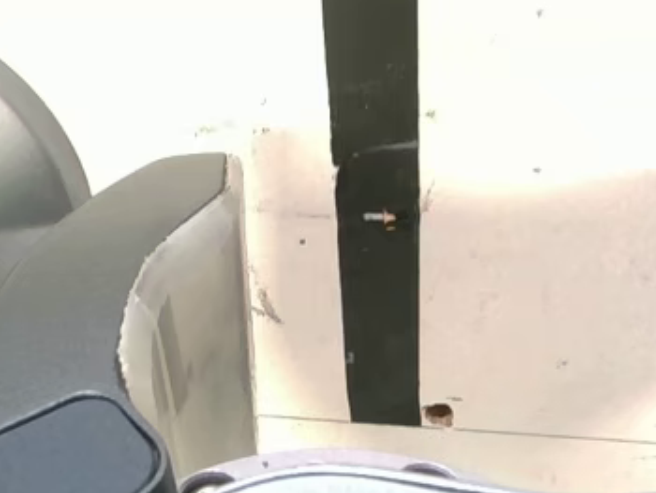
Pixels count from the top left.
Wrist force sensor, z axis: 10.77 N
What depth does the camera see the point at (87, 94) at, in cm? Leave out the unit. 17.3
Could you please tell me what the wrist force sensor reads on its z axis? The wrist force sensor reads 10.77 N on its z axis.
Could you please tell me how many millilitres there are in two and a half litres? There are 2,500 millilitres in two and a half litres.
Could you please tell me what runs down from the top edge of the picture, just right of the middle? A dark strip, like tape
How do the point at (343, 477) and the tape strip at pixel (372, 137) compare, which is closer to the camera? point at (343, 477)
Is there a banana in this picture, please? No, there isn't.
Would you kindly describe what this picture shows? A close view of a pale, scuffed surface, with parts of a grey gripper along the left and bottom edges.
